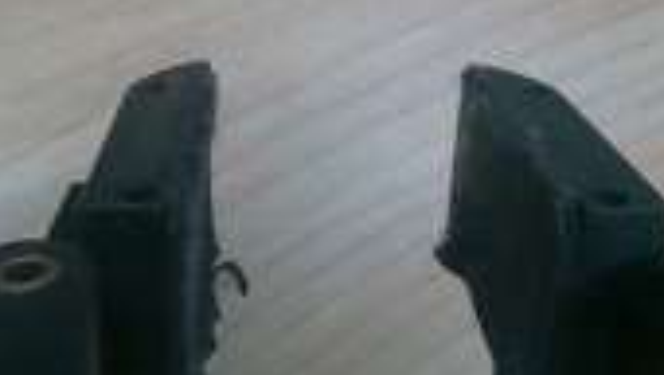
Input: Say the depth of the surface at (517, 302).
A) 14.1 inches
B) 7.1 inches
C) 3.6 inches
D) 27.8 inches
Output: C
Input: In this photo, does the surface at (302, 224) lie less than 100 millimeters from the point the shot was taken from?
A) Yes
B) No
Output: B
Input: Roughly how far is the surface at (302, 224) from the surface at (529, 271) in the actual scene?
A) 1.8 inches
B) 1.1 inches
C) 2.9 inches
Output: C
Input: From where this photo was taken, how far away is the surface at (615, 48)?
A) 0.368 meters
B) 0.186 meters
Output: B
